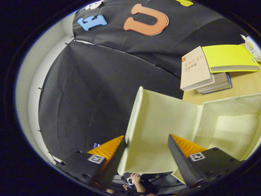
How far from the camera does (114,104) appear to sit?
71.1cm

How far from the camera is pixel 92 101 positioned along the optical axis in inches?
26.79

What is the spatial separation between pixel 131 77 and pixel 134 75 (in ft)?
0.094

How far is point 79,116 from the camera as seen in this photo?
2.106ft

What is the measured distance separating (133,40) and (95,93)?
1.883 ft

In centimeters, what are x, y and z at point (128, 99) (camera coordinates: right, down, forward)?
(-1.8, 1.7, 73.3)

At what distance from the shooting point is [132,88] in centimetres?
72.7

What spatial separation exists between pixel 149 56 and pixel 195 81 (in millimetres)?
520

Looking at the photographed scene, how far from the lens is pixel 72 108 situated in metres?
0.630

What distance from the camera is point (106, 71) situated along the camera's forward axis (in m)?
0.695

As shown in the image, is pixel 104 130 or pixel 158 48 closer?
pixel 158 48

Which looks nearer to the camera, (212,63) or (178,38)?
(212,63)

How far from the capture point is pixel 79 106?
65.0 centimetres

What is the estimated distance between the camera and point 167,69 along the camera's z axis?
721 millimetres

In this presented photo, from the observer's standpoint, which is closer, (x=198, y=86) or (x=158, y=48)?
(x=198, y=86)

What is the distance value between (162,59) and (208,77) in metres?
0.512

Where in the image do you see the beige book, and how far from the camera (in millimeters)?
[194,69], 295 millimeters

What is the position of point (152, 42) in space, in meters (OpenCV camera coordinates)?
(0.132, -0.470, 0.497)
